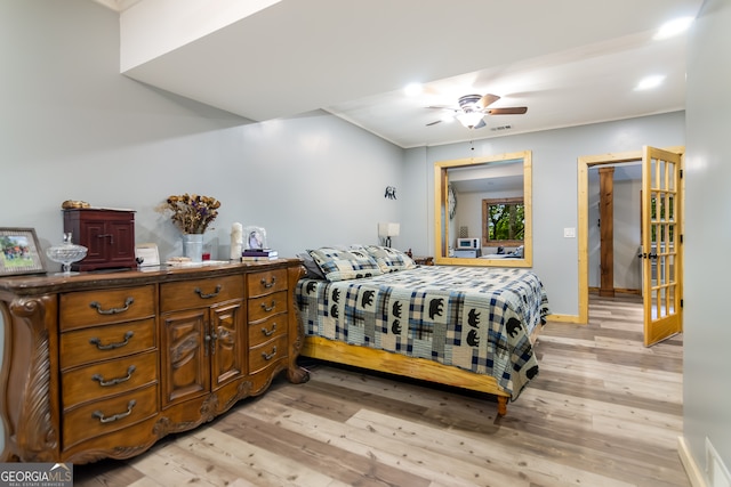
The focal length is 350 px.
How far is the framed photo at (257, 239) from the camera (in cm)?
303.1
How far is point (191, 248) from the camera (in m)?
2.516
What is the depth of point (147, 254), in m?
2.309
